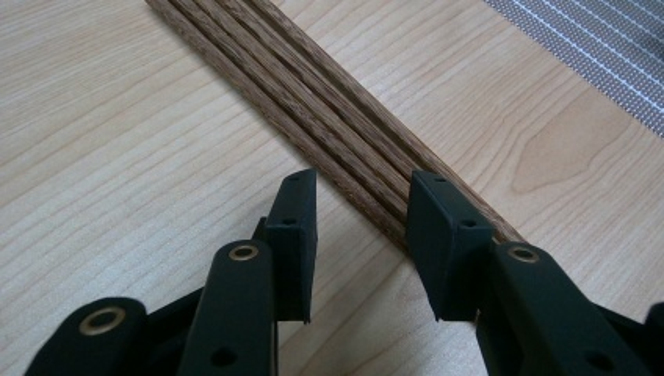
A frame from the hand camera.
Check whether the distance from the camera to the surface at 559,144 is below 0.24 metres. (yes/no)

yes

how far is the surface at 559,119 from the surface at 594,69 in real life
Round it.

Roughly 4 centimetres.

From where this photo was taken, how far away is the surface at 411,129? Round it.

Around 13 centimetres.

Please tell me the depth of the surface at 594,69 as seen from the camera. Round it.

Somewhere near 15 centimetres.

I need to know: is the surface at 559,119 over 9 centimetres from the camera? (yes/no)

yes

